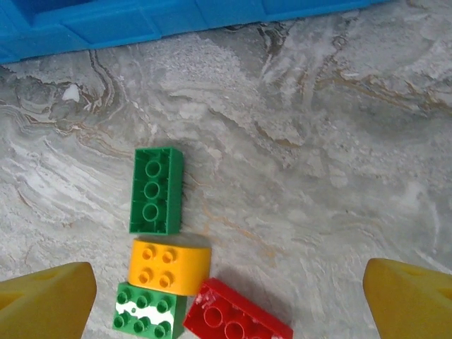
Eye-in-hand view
<question>Sweeping sideways from the photo's centre, which direction gets you to the green lego at [156, 210] before you hit the edge, left or right?
(A) left
(B) right</question>
<answer>(A) left</answer>
<question>Is the blue bin at [37, 27] closer to the image's left edge than to its right edge?
(A) yes
(B) no</question>
<answer>(A) yes</answer>
